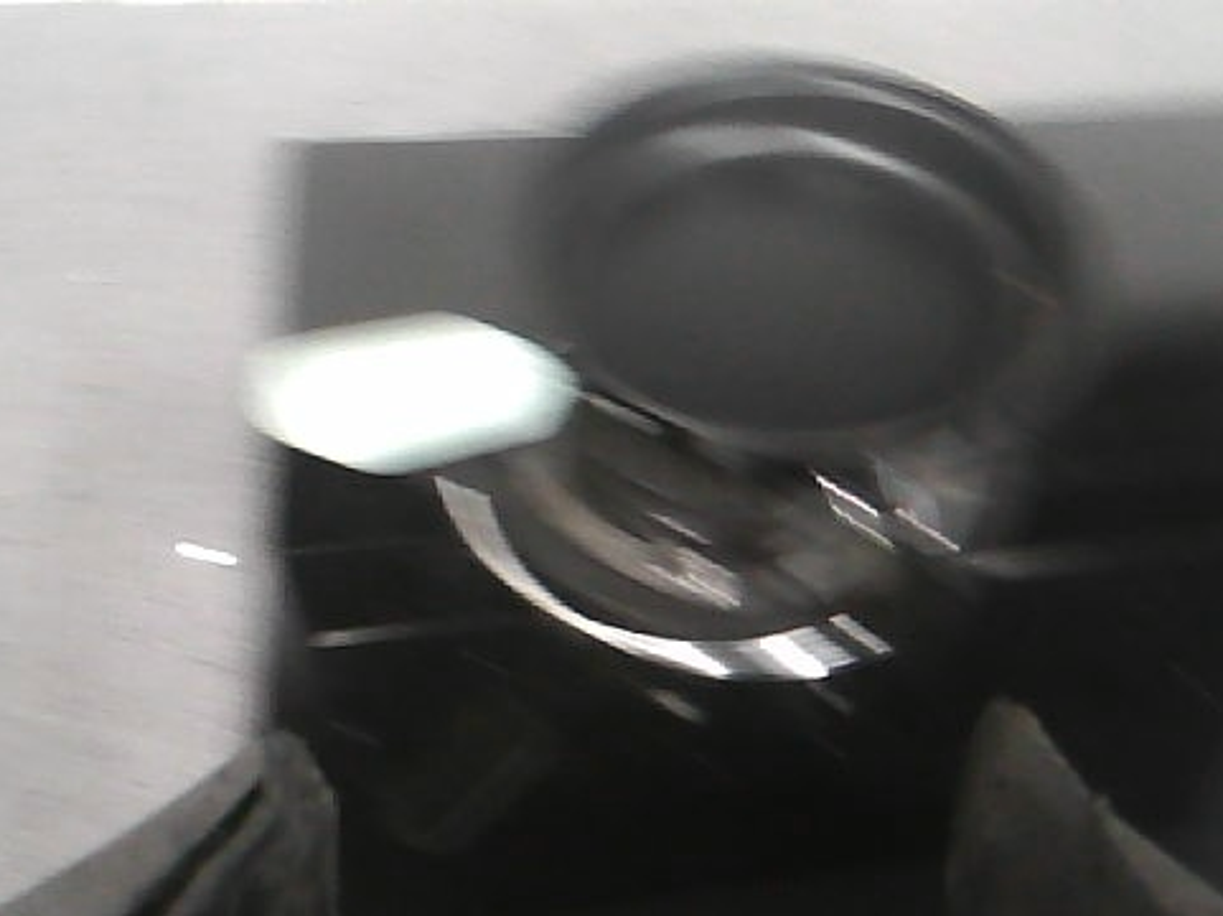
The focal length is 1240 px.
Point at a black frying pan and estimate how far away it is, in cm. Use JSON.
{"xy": [809, 260], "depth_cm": 36.7}
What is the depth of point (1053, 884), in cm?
9.8
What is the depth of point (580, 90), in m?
0.521
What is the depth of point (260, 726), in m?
0.346
